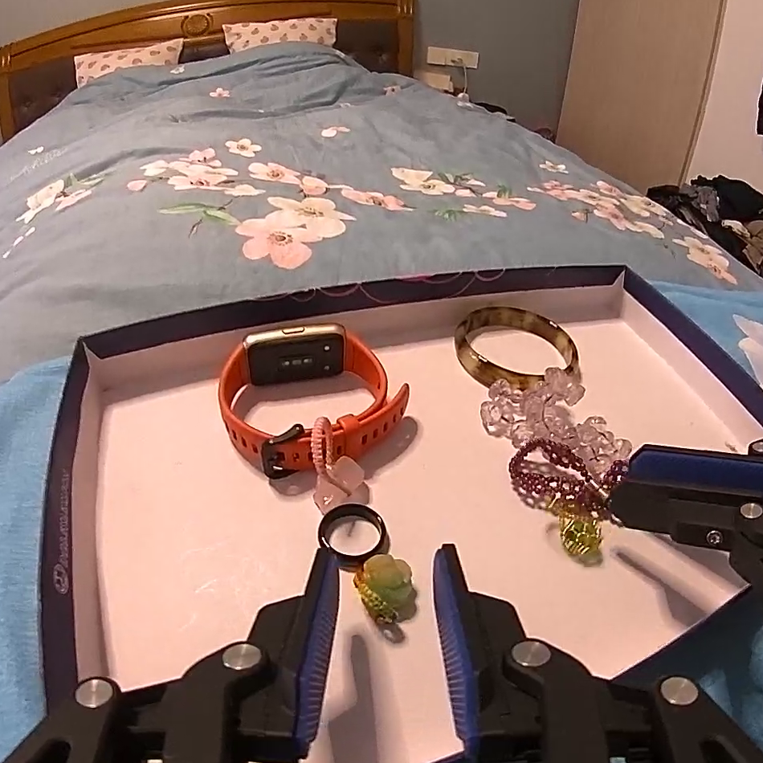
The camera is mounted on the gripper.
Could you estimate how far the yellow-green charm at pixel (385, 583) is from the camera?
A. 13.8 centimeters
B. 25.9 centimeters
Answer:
A. 13.8 centimeters
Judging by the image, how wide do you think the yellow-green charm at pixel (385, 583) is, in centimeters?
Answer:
1.7 centimeters.
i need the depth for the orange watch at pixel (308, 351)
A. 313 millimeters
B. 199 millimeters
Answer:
B. 199 millimeters
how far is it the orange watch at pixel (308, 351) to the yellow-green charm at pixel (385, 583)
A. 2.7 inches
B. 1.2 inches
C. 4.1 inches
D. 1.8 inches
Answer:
C. 4.1 inches
